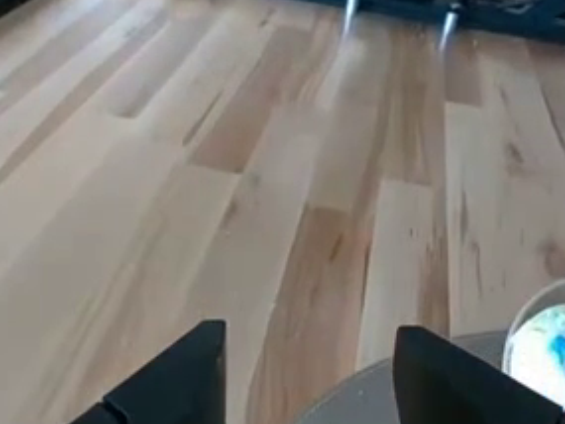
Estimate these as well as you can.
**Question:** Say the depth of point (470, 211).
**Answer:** approximately 41.3 centimeters

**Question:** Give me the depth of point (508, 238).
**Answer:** approximately 39.2 centimeters

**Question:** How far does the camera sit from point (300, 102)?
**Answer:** approximately 51.4 centimeters

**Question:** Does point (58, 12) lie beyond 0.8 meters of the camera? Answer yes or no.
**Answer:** no

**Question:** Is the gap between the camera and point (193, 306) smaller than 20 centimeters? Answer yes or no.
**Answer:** no

